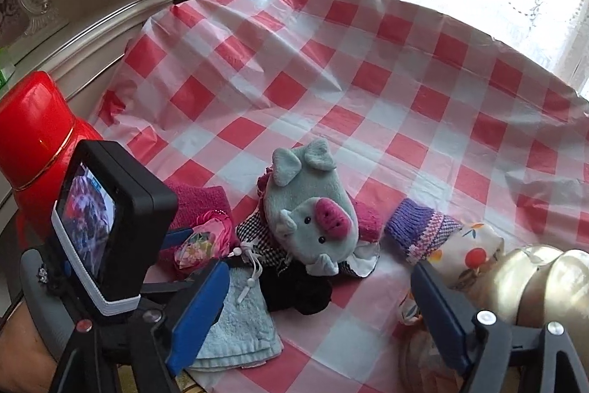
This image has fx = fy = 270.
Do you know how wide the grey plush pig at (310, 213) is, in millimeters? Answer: 75
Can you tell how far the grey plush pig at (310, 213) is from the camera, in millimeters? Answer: 222
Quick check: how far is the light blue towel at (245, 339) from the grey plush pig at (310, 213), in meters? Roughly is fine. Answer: 0.13
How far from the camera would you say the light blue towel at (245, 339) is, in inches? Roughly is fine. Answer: 8
